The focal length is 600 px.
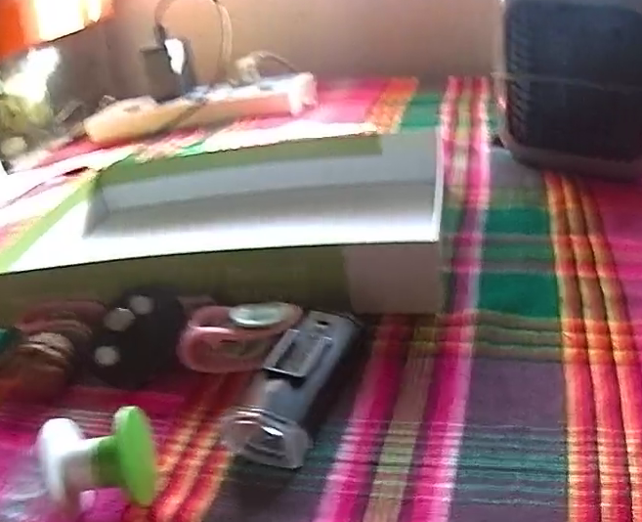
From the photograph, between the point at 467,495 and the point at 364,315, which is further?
the point at 364,315

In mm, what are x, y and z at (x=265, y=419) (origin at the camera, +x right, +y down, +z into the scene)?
(-18, 49, 182)

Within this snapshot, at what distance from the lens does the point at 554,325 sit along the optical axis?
0.232 meters

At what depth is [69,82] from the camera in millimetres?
752

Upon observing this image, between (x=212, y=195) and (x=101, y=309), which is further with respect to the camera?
(x=212, y=195)

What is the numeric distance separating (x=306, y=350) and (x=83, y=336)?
114 mm

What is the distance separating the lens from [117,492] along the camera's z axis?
18.8 centimetres

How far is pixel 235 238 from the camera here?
343 millimetres

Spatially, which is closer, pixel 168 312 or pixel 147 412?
pixel 147 412

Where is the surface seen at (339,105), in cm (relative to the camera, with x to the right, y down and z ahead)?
(1.6, -15.7, 58.9)

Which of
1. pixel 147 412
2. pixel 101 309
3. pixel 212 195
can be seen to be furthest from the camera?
pixel 212 195

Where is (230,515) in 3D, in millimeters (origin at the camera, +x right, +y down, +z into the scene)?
(-29, 77, 173)

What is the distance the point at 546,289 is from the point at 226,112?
1.391ft

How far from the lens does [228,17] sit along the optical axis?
2.475 feet

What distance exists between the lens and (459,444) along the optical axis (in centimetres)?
18.5

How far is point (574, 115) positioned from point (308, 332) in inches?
9.16

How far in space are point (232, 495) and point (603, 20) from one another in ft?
1.042

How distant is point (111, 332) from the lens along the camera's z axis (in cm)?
24.4

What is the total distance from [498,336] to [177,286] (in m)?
0.141

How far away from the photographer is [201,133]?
0.573 m

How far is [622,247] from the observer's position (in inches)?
11.04

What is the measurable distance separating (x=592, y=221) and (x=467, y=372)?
148 mm

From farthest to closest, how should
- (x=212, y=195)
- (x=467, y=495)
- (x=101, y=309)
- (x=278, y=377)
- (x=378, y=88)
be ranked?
(x=378, y=88), (x=212, y=195), (x=101, y=309), (x=278, y=377), (x=467, y=495)
